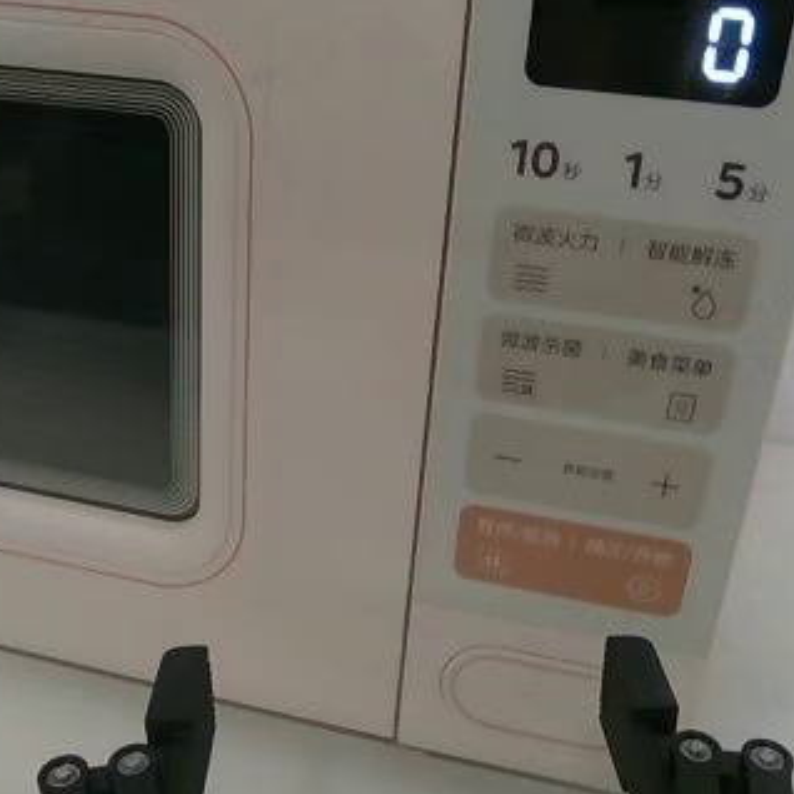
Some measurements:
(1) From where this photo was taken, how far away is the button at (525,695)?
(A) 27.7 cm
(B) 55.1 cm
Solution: A
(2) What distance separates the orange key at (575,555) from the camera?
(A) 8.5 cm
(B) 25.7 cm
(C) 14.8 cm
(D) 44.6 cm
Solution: B
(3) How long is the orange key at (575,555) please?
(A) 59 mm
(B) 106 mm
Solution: A
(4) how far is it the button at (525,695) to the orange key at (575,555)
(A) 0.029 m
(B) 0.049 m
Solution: B
